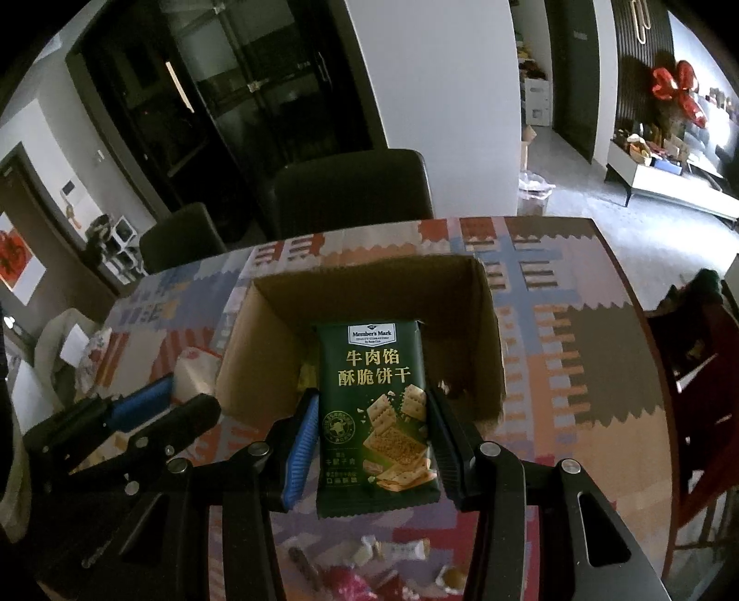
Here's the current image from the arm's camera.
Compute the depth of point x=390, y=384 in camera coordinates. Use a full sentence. From the viewpoint of this photo, point x=390, y=384 is 4.5 in away.
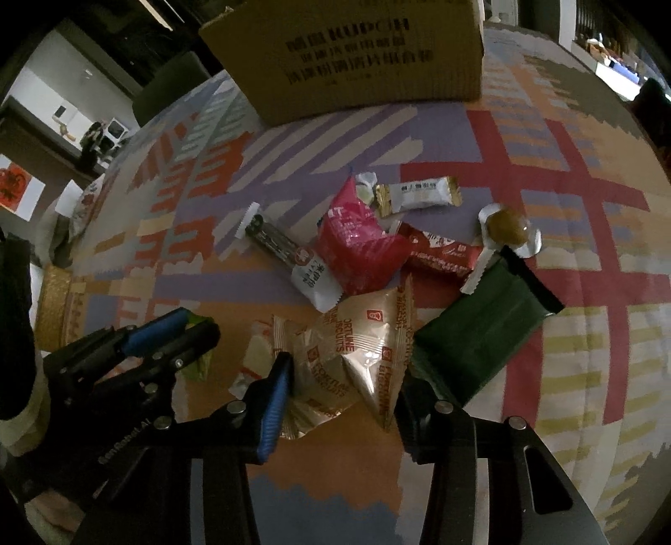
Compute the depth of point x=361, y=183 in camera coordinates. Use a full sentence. From the viewpoint of this photo, point x=361, y=183 is 6.9 in away.
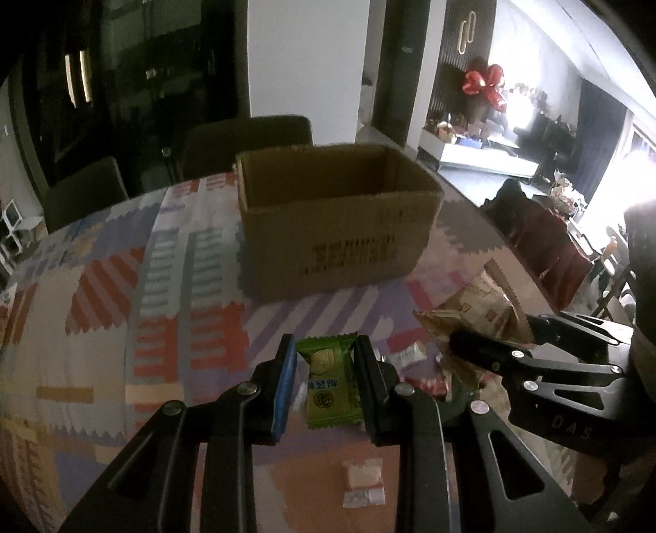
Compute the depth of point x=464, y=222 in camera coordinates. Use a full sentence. From the viewpoint of this photo, point x=464, y=222 is 19.0 in away.
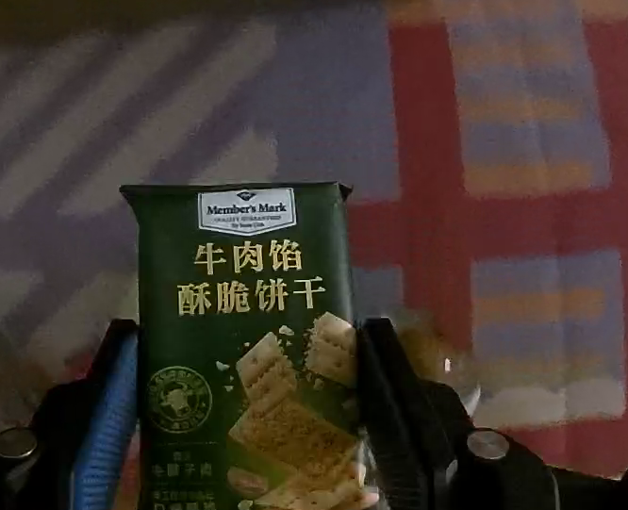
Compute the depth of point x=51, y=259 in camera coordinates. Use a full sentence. From the viewpoint of this photo, point x=51, y=259 is 9.0 in away.
